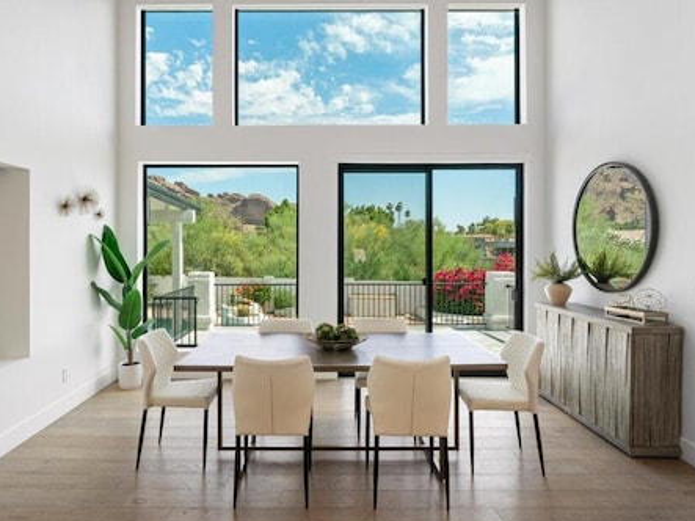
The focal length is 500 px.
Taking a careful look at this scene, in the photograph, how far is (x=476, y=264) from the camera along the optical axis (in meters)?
6.09

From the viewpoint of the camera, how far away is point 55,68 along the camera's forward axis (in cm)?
428

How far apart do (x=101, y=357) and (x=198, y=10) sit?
413 centimetres

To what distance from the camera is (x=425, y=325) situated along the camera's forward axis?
6097 mm

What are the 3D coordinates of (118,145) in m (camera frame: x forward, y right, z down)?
(5.70, -2.68, -1.35)

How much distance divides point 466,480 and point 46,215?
12.5 feet

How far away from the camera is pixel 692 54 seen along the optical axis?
11.6 ft

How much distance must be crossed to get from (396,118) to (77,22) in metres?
3.49

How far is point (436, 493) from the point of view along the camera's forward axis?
3.12 meters

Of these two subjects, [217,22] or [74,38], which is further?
[217,22]

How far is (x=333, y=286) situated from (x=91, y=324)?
261cm

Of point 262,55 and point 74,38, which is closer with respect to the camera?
point 74,38

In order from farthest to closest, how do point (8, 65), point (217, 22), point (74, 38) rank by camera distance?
point (217, 22) → point (74, 38) → point (8, 65)

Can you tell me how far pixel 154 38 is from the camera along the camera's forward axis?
588 centimetres

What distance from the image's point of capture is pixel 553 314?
15.8ft

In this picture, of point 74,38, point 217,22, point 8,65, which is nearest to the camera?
point 8,65

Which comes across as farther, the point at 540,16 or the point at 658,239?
the point at 540,16

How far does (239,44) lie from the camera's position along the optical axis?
5.89 metres

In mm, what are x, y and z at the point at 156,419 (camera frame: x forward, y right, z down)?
(4321, -1665, 1377)

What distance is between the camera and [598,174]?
472 centimetres

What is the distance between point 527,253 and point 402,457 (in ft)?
10.5

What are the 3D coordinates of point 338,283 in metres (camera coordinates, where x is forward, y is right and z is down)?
(5.96, -0.12, 0.26)

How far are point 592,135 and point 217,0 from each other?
4.33 m
